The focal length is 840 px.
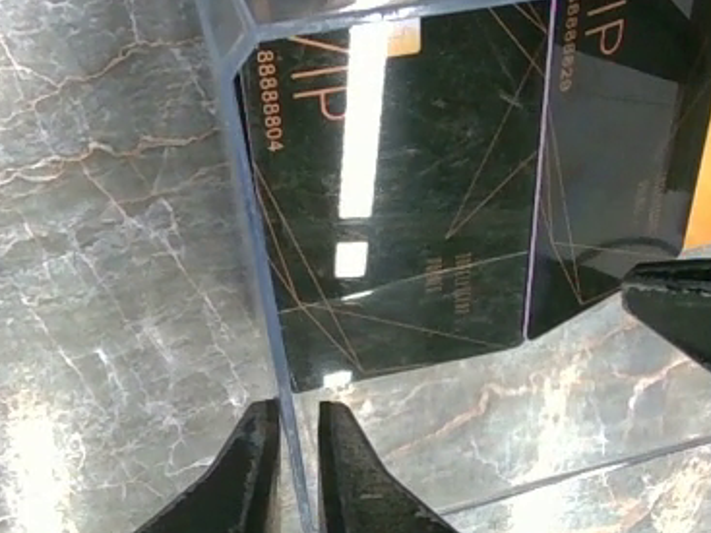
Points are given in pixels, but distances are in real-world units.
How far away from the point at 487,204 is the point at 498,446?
4.22 inches

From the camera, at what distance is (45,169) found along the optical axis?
165 millimetres

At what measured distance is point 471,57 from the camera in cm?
13.9

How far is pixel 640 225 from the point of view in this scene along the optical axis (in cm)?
18.4

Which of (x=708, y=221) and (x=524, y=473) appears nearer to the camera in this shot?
(x=708, y=221)

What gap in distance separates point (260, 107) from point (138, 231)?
57 millimetres

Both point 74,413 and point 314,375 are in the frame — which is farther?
point 74,413

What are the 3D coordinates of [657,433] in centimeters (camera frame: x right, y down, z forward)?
(9.2, 5.1, 25.7)

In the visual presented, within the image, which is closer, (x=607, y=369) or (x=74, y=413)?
(x=74, y=413)

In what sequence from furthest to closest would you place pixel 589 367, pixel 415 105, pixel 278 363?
pixel 589 367 → pixel 278 363 → pixel 415 105

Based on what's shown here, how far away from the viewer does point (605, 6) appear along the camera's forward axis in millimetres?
144

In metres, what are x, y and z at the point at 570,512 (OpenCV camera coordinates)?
(0.068, 0.079, 0.268)

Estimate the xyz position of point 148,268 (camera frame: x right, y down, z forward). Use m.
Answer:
(-0.046, 0.001, 0.183)

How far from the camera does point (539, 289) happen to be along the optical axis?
0.175 meters

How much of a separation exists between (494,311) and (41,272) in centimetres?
9.6

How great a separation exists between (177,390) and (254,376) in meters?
0.019

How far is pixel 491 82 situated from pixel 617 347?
0.115 m

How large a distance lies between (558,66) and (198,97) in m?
0.068

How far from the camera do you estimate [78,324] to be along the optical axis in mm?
186

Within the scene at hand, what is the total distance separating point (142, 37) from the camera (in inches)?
6.18

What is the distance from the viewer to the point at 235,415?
21.2 centimetres

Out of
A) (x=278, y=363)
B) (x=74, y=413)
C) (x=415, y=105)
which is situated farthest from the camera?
(x=74, y=413)

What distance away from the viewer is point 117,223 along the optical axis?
0.176 metres
